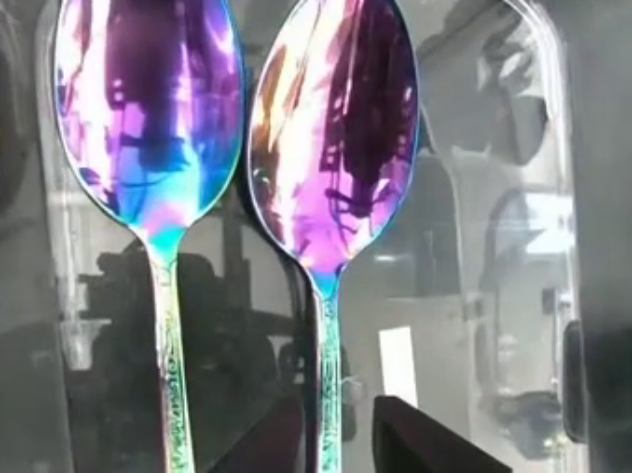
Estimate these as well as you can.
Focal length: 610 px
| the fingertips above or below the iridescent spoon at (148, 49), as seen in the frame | below |
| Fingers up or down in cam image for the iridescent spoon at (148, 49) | up |
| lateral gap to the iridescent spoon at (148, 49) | left: 0.038 m |
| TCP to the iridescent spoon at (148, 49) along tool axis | 0.044 m |
